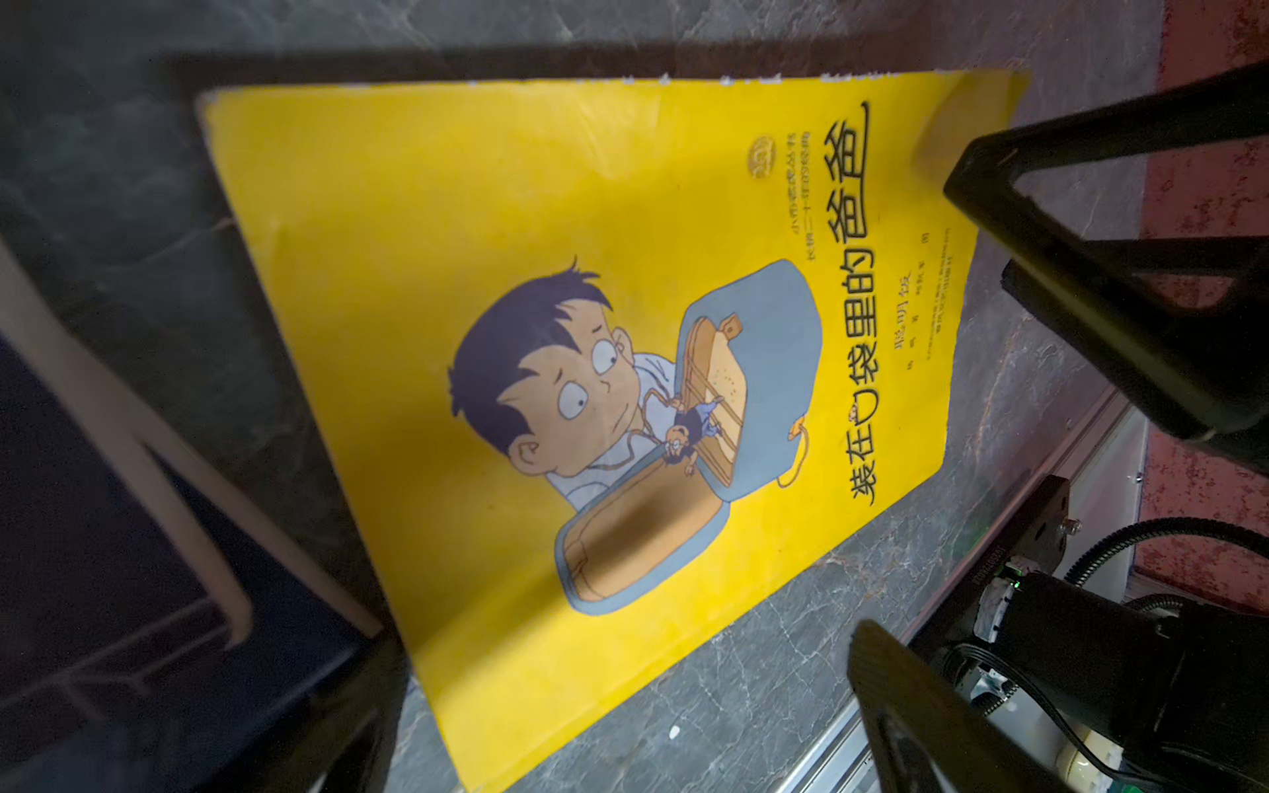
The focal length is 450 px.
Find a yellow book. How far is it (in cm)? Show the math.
Location: (615, 295)
Edge pixels: (611, 80), (626, 697)
Size in pixels = sqrt((626 - 611)^2 + (697 - 80)^2) = 617 px
Real size ≈ 15.0 cm
Depth = focal length * real size / size in pixels = 450 * 15.0 / 617 = 10.9 cm
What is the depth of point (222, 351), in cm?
8.0
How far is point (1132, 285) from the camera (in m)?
0.090
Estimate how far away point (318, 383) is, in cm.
7.8
